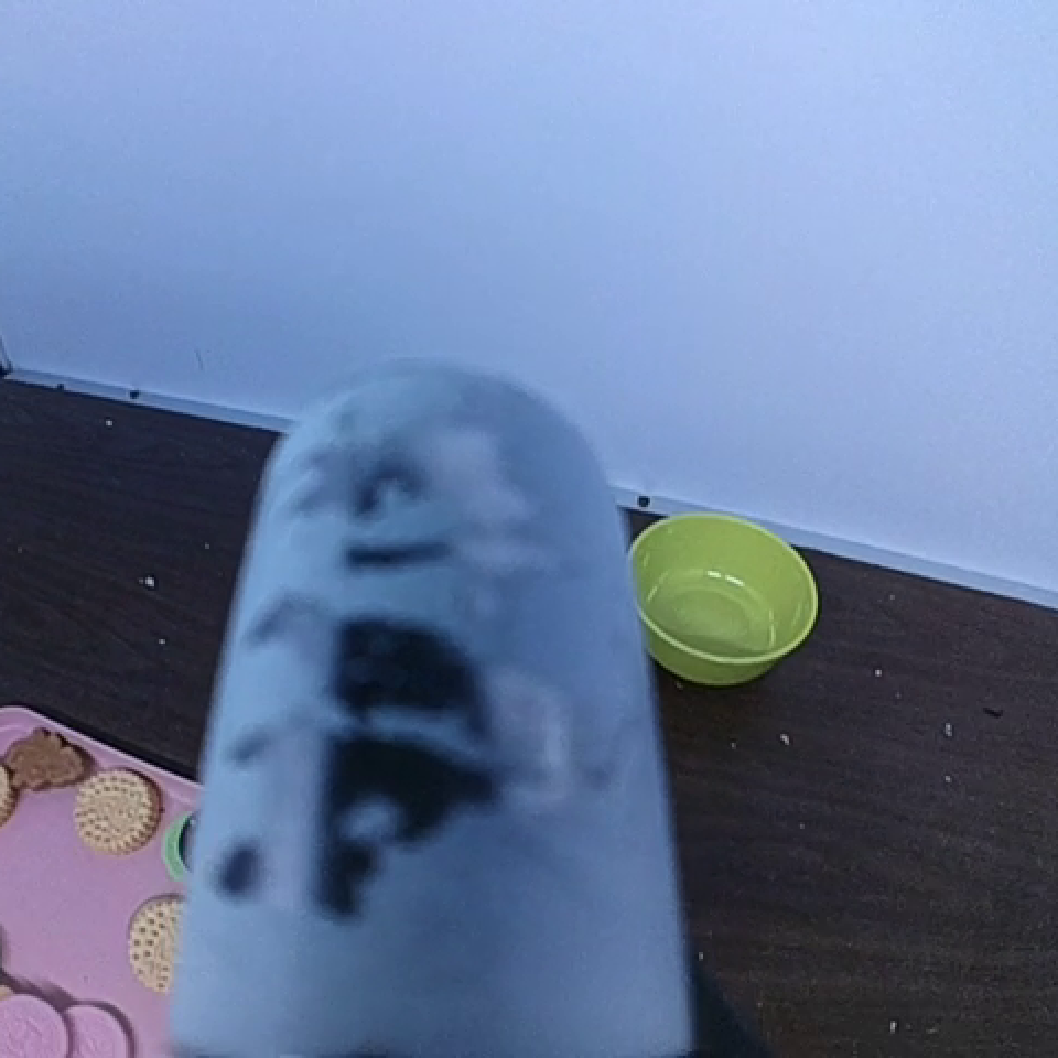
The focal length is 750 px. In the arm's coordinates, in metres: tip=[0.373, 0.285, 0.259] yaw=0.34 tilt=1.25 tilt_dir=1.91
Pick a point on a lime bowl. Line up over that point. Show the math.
Lime bowl: at (724, 596)
Where the gripper would land: below the picture
Gap right in the picture ≈ 0.146 m
Gap up in the picture ≈ 0.268 m
Picture right, in the arm's axes = (cos(yaw), sin(yaw)) = (cos(0.34), sin(0.34)) = (0.943, 0.333)
Picture up, in the arm's axes = (-sin(yaw), cos(yaw)) = (-0.333, 0.943)
Move = gap right × picture right + gap up × picture up = 0.146 × (0.943, 0.333) + 0.268 × (-0.333, 0.943) = (0.048, 0.301) m
Target = tip + move = (0.373, 0.285) + (0.048, 0.301) = (0.421, 0.586) m
Length of the move = √(0.048² + 0.301²) = 0.305 m
Lined up to begin with (within 0.02 m)? 0.305 ≥ 0.02, so no
